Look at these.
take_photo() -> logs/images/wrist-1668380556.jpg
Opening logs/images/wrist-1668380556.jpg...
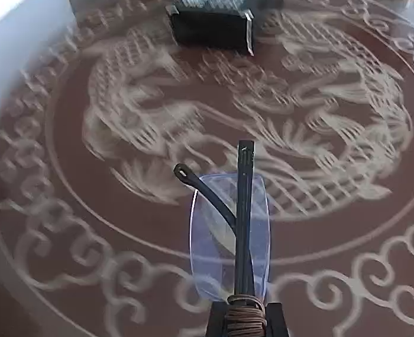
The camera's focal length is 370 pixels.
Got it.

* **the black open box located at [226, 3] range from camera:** 0.226 m
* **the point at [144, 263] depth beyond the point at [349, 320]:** 0.027 m
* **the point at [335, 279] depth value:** 0.149 m
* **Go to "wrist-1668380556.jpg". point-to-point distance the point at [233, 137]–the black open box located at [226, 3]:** 0.096 m
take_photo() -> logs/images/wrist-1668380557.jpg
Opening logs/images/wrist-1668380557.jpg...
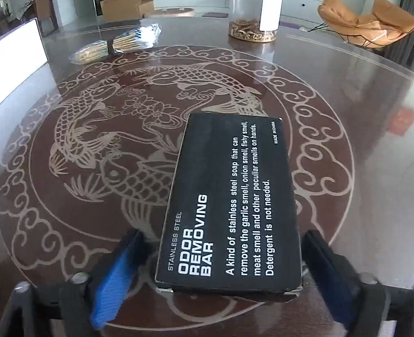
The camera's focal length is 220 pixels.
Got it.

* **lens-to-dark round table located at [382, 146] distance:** 0.166 m
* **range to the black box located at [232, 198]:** 0.108 m
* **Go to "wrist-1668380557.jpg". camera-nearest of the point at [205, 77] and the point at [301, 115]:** The point at [301, 115]
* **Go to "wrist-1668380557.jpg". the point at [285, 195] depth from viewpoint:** 0.109 m
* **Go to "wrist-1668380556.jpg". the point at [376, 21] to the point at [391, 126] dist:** 0.124 m
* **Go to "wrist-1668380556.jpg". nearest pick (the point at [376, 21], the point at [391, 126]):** The point at [391, 126]
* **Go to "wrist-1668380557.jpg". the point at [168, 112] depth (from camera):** 0.195 m
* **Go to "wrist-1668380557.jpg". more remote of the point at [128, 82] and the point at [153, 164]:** The point at [128, 82]
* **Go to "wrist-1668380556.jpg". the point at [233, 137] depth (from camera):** 0.201 m
